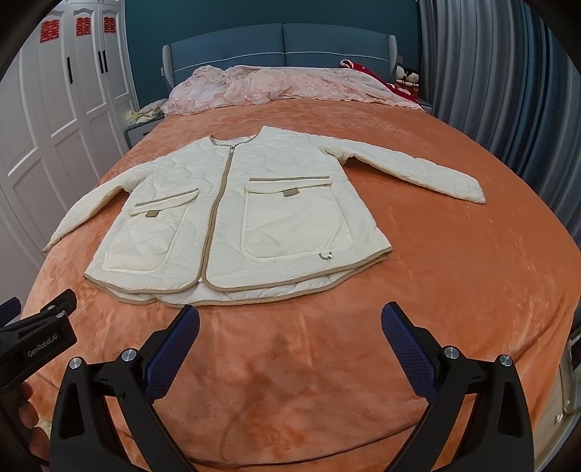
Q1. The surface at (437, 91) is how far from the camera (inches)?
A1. about 51.5 in

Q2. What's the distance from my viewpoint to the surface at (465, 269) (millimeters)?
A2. about 295 mm

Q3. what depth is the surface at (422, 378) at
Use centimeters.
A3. about 6.4 cm

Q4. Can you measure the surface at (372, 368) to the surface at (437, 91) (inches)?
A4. about 85.4 in

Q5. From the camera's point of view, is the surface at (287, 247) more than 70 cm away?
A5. no

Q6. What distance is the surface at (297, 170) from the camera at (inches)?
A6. about 18.5 in

